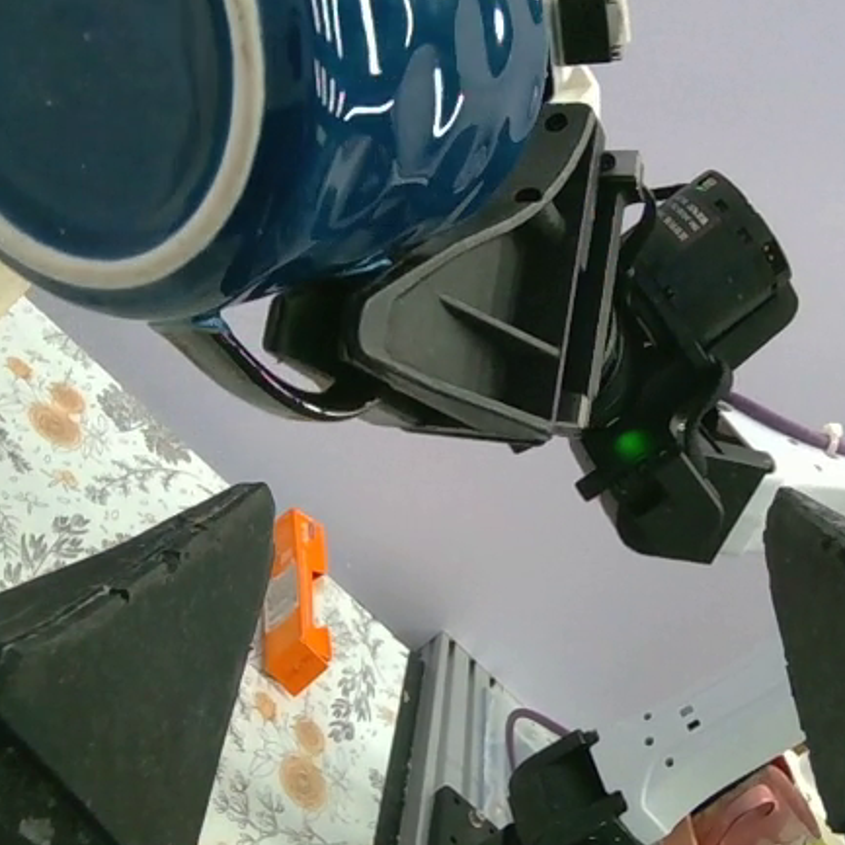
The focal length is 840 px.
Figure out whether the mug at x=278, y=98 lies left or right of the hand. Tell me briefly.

My answer: left.

